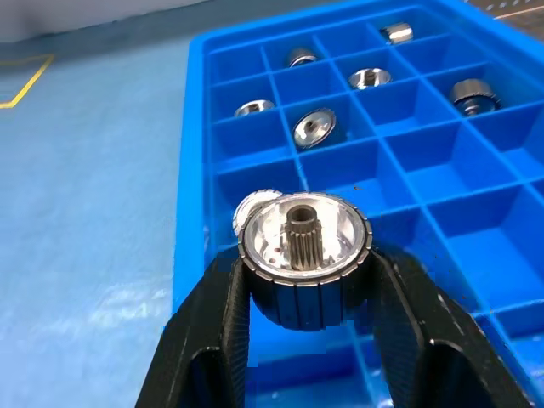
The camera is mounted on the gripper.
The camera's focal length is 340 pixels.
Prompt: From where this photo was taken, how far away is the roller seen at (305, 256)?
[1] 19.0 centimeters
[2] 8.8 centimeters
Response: 2

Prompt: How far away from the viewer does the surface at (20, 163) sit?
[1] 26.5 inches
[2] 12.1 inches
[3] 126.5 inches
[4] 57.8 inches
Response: 2

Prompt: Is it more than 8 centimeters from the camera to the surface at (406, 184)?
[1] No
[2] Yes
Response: 2

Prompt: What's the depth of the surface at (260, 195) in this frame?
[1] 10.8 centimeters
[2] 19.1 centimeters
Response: 2

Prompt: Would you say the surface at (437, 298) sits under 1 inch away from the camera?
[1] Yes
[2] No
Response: 2

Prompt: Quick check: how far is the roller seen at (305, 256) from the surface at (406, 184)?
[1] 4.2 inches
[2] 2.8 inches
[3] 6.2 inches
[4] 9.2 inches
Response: 1

